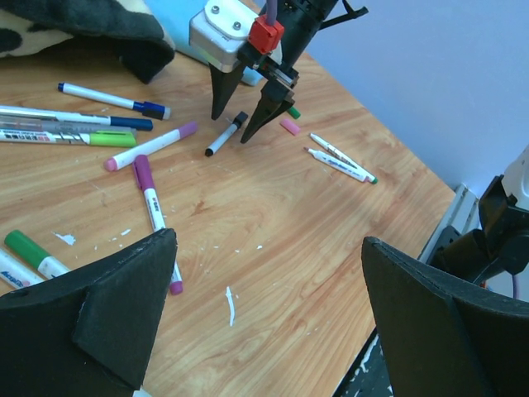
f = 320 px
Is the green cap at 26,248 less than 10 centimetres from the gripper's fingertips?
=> no
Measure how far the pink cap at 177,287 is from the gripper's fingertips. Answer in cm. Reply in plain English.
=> Measured at the fingertips, my distance to the pink cap at 177,287 is 13.3 centimetres.
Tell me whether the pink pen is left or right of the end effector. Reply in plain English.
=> Aligning the TCP with the pink pen requires a shift to the left.
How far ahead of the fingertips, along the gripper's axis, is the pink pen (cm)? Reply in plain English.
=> Measured along the approach axis, the fingertips are short of the pink pen by 13.7 centimetres.
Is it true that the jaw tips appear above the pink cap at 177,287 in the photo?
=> Yes.
